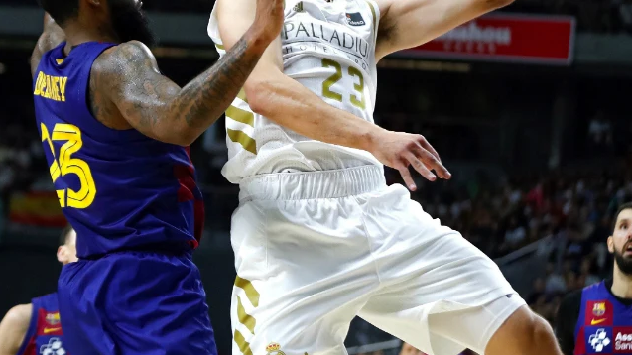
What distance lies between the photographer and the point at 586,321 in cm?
675

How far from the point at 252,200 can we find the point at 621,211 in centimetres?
307

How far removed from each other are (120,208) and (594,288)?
3.93m

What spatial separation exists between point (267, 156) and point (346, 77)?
383 millimetres

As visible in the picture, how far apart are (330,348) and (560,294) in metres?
10.9

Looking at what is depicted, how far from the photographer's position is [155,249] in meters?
3.55

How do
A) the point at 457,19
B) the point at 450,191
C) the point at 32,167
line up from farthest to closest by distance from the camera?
the point at 32,167
the point at 450,191
the point at 457,19

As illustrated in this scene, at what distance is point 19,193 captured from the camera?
20.8 m

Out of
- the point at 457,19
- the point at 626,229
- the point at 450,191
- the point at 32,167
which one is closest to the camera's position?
the point at 457,19

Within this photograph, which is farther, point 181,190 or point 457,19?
point 457,19

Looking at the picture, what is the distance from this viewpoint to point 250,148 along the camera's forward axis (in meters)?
4.30

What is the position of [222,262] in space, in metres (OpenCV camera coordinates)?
(-1.40, 1.28, 18.95)

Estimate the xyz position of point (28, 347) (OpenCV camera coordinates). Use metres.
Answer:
(-1.38, 0.82, 5.99)

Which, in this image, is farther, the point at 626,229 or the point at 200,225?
the point at 626,229

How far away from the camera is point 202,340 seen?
11.4ft

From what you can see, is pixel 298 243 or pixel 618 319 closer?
pixel 298 243

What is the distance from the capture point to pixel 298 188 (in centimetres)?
420

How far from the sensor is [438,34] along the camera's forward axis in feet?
15.4

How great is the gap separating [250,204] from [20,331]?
229 cm

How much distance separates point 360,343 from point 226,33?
10.4 metres

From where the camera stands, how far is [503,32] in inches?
742

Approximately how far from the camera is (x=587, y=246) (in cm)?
1542

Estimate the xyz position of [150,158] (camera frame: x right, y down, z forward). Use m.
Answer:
(-0.47, -0.05, 3.54)
